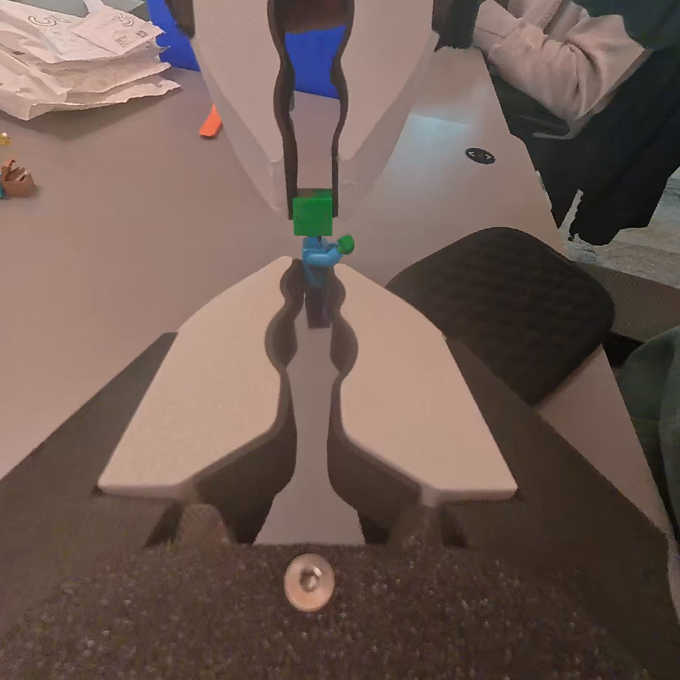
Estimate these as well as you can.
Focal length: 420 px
range the black chair at x=503, y=308 to the blue bin at x=315, y=56 (mm) = 382
the blue bin at x=315, y=56 to the blue torso at x=317, y=260 depth separation (mm) = 333
depth to the black chair at x=503, y=308 (mm) = 302
nearest to cam (the grey table at x=35, y=308|point x=638, y=362) = grey table at x=35, y=308
depth to point x=383, y=30 (mm) = 101
point x=86, y=263 to the blue torso at x=317, y=260 dist (mm) = 237
